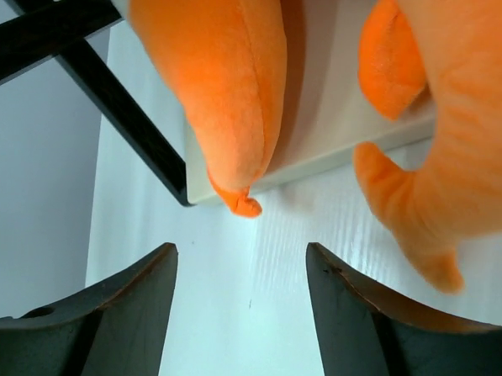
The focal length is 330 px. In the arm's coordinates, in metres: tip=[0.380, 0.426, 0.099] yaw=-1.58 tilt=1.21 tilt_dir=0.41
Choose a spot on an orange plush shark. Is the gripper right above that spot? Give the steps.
Orange plush shark: at (454, 46)
Where the gripper would land: (333, 251)
Offset right in the picture ≈ 0.091 m
Offset up in the picture ≈ 0.054 m
Picture right, in the arm's axes = (cos(yaw), sin(yaw)) = (cos(-1.58), sin(-1.58)) = (-0.009, -1.000)
Picture up, in the arm's axes = (-sin(yaw), cos(yaw)) = (1.000, -0.009)
Move = offset right × picture right + offset up × picture up = 0.091 × (-0.009, -1.000) + 0.054 × (1.000, -0.009) = (0.053, -0.091) m
Goal = tip + move = (0.380, 0.426) + (0.053, -0.091) = (0.433, 0.335) m
Distance to move = √(0.053² + (-0.091)²) = 0.105 m
Lined up (within 0.02 m)? 0.105 ≥ 0.02, so no
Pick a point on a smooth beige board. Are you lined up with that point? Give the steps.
Smooth beige board: at (335, 118)
Where the gripper would land: (333, 251)
Offset right in the picture ≈ 0.021 m
Offset up in the picture ≈ 0.070 m
Picture right, in the arm's axes = (cos(yaw), sin(yaw)) = (cos(-1.58), sin(-1.58)) = (-0.009, -1.000)
Picture up, in the arm's axes = (-sin(yaw), cos(yaw)) = (1.000, -0.009)
Move = offset right × picture right + offset up × picture up = 0.021 × (-0.009, -1.000) + 0.070 × (1.000, -0.009) = (0.070, -0.022) m
Goal = tip + move = (0.380, 0.426) + (0.070, -0.022) = (0.450, 0.404) m
Distance to move = √(0.070² + (-0.022)²) = 0.073 m
Lined up (within 0.02 m)? 0.073 ≥ 0.02, so no
